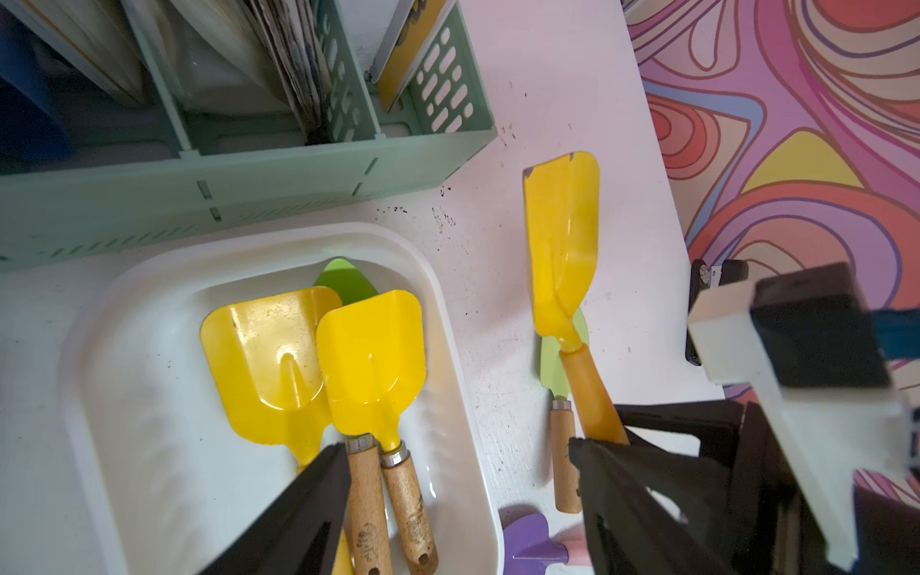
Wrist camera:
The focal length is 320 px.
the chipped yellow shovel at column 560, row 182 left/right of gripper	Right.
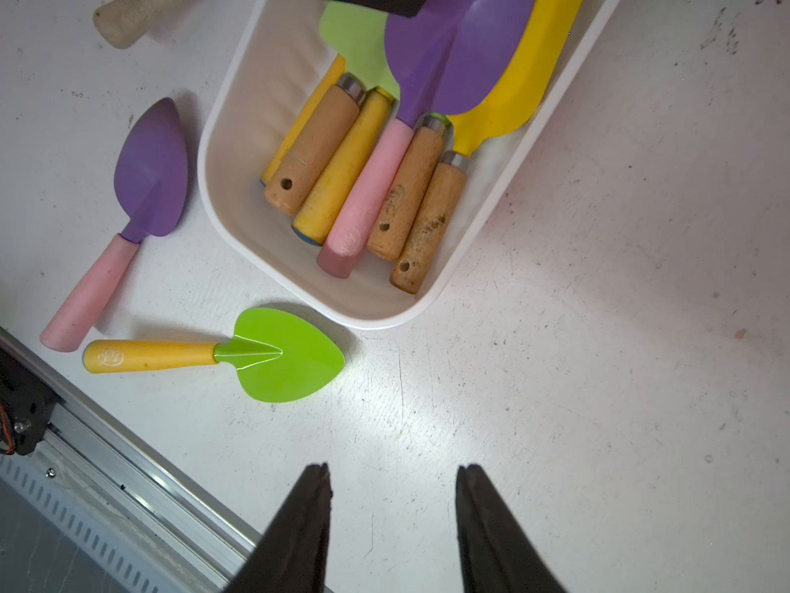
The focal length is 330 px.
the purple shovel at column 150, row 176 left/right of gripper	Left.
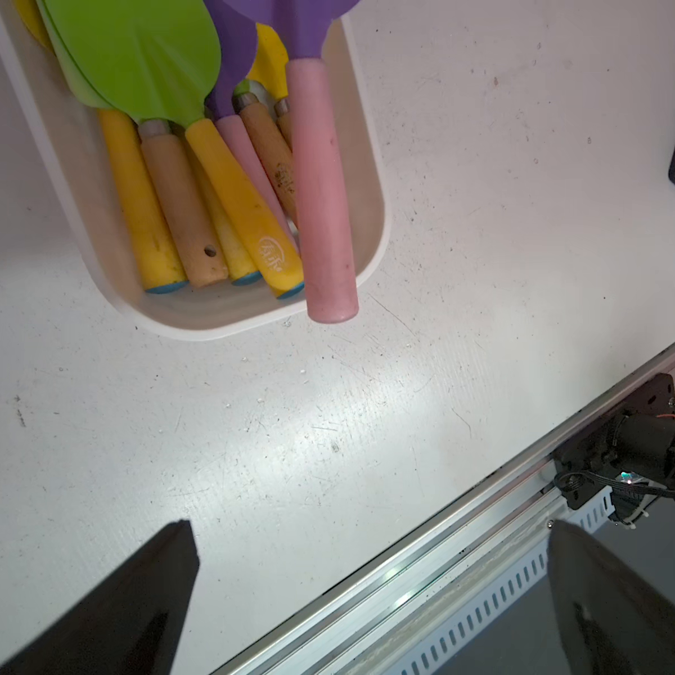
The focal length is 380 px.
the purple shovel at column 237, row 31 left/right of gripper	Left.
